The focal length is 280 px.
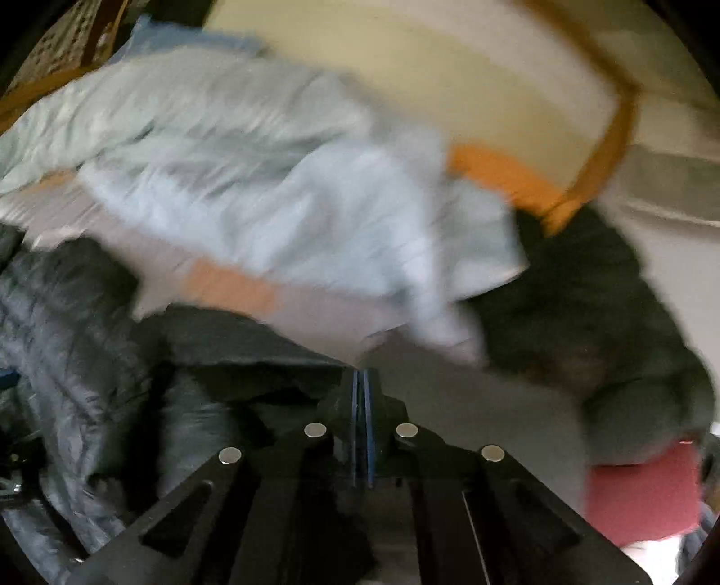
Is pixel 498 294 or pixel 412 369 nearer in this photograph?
pixel 412 369

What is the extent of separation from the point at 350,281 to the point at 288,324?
0.119 meters

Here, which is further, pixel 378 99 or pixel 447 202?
pixel 378 99

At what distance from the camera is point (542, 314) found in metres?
0.321

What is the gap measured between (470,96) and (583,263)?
0.640 metres

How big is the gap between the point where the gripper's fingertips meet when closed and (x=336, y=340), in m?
0.205

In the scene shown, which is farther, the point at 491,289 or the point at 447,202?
the point at 447,202

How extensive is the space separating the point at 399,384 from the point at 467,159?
66.5cm

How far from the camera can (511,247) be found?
514 millimetres

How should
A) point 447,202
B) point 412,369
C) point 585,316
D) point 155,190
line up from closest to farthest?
point 412,369
point 585,316
point 155,190
point 447,202

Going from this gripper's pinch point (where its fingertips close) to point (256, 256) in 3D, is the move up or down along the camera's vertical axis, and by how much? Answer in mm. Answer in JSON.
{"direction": "up", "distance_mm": 102}

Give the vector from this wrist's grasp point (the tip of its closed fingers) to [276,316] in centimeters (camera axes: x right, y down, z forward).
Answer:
(-10.0, -2.3, 19.4)

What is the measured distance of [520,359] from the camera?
0.308 meters

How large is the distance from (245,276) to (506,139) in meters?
0.859

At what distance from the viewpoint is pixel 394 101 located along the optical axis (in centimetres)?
65.9

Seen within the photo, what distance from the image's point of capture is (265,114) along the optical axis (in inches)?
16.96

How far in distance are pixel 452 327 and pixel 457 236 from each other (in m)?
0.202

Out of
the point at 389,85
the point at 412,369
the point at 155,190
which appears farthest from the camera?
the point at 389,85

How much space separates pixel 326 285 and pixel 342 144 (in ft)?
0.825

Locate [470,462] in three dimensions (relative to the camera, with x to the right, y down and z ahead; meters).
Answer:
(0.033, 0.047, 0.069)

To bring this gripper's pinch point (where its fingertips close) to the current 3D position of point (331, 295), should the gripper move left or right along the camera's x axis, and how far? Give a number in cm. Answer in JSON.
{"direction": "left", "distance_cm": 3.9}

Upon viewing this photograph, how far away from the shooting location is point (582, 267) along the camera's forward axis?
0.310 meters

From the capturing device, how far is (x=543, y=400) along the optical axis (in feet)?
0.694

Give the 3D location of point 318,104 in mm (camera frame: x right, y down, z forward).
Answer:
(-84, -413, 459)

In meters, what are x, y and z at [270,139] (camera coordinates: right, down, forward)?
(-0.175, -0.325, 0.456)

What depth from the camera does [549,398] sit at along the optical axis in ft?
0.703

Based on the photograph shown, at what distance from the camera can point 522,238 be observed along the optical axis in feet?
1.720
